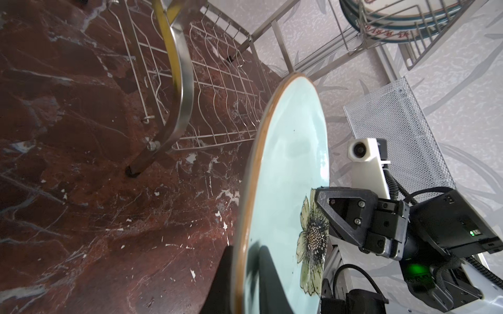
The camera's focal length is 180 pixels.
Operator: From the tips of the fingers, how far is it to the steel dish rack at pixel x=210, y=117?
[1] 30.7cm
[2] 6.7cm
[3] 14.3cm
Robot: [1]
Operator: If I want the fingers aimed exactly at the teal plate at pixel x=289, y=177, how do I shift them without going forward?
[1] 3.5cm to the right; 0.5cm up
[2] 3.5cm to the left; 0.5cm up
Robot: [1]
Operator: Along the approach direction, how far must the gripper still advance to reach the teal plate at pixel x=289, y=177?
[1] 4.7cm
[2] 13.4cm
[3] 6.6cm
[4] 9.4cm
Robot: [3]
